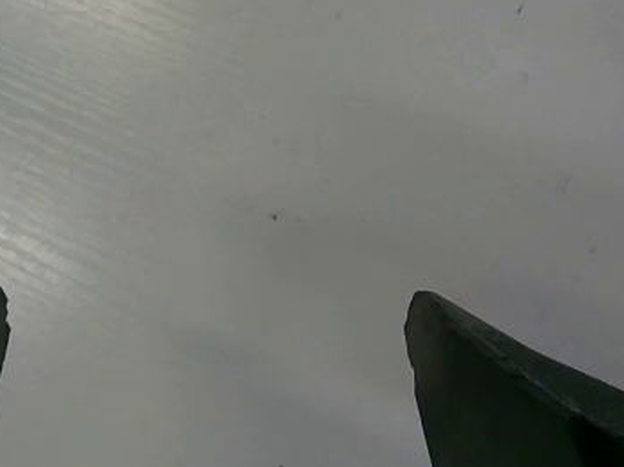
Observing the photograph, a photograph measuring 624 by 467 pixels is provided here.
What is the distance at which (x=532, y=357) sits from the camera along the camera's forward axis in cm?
10.9

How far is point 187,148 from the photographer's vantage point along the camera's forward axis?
0.234 metres

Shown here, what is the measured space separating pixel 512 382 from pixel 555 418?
0.039 ft

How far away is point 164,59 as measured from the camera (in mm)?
231

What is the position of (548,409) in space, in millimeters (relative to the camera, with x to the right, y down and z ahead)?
(28, 21, 88)

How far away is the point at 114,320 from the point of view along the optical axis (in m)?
0.240

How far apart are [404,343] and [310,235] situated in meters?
0.049

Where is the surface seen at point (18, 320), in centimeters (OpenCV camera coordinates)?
(-10.4, 3.1, 23.8)

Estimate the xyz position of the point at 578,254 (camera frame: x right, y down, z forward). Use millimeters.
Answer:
(88, 7, 244)

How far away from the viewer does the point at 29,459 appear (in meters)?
0.244

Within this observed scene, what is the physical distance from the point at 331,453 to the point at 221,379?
47 mm

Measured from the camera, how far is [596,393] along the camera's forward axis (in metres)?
0.096

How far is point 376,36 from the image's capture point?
23.3 centimetres

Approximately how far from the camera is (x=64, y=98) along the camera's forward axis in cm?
23.1

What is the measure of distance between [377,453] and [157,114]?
0.459ft

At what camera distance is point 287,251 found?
0.240 meters

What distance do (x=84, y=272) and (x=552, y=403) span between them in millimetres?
183

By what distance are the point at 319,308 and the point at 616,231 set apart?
101mm
